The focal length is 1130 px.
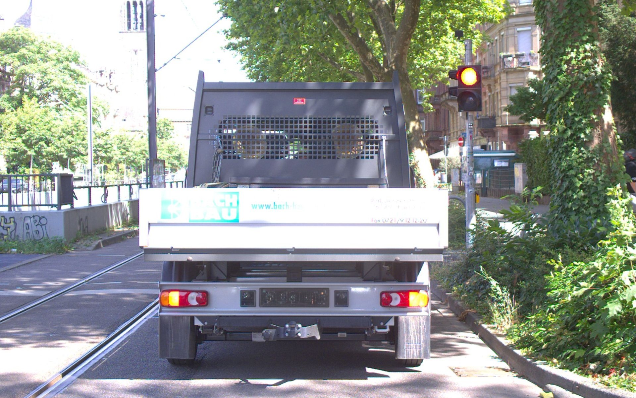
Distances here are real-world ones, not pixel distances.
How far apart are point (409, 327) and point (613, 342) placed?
1.45 m

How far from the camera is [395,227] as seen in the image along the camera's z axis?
25.0 ft

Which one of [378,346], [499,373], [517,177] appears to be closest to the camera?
[499,373]

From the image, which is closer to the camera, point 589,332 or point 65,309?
point 589,332

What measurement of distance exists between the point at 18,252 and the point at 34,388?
13.5 metres

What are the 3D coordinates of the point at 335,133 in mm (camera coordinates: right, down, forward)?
(176, -537, 10025)

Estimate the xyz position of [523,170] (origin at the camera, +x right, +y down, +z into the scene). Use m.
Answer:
(9.82, -1.14, 53.83)

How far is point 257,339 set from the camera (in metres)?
8.87

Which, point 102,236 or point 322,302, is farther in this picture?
point 102,236

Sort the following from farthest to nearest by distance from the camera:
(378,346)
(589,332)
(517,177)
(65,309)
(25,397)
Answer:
(517,177)
(65,309)
(378,346)
(589,332)
(25,397)

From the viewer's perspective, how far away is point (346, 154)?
10.0 meters

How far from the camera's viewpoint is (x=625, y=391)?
7217 mm

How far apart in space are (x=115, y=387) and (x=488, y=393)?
265 centimetres

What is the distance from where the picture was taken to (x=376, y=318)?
26.2 ft

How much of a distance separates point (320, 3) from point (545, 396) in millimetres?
20480

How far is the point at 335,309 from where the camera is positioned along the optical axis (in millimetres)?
8025

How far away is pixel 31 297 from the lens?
14090 millimetres

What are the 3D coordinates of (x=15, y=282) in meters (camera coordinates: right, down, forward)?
(-4.20, 1.21, 15.85)

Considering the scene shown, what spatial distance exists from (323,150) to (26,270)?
9106 millimetres

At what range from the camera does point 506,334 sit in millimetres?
10018

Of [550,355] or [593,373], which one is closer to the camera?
[593,373]

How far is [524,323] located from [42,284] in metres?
7.77

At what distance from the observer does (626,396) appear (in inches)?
281
